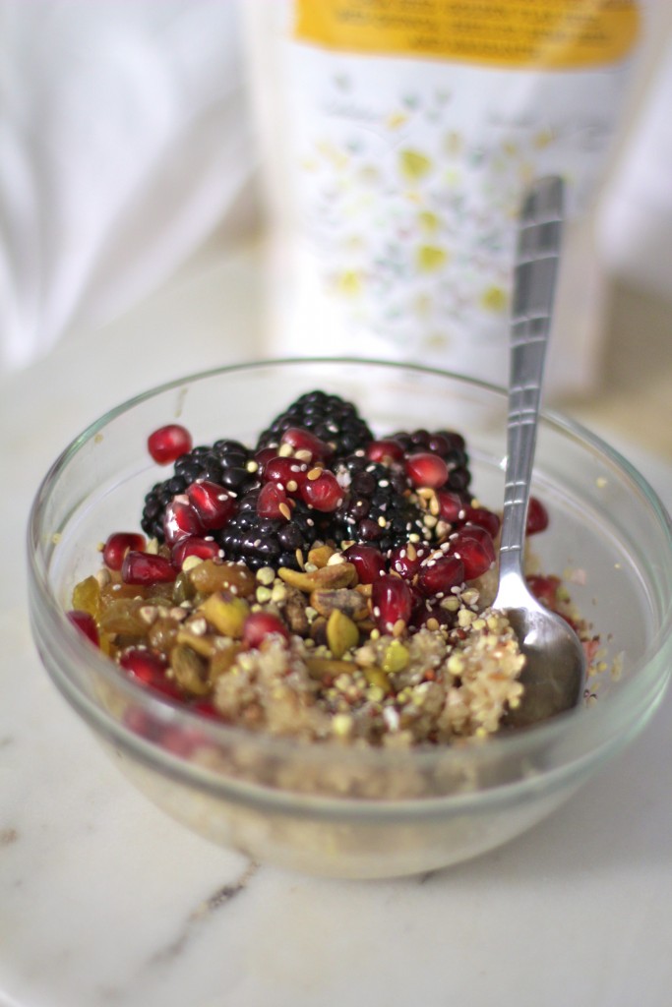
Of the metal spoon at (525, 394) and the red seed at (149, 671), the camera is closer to the red seed.
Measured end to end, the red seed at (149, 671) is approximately 1.4 centimetres.
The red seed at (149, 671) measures 0.7 centimetres across.
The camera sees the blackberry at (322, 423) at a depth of 36.2 centimetres.
